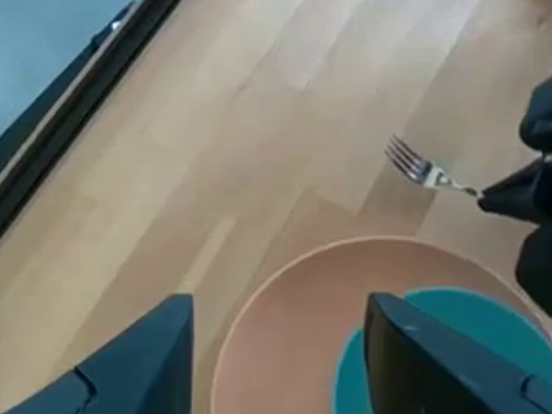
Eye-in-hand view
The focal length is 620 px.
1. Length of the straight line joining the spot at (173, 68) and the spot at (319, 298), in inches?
9.8 inches
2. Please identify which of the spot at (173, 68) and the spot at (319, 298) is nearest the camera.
the spot at (319, 298)
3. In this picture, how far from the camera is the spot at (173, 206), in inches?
20.1 inches
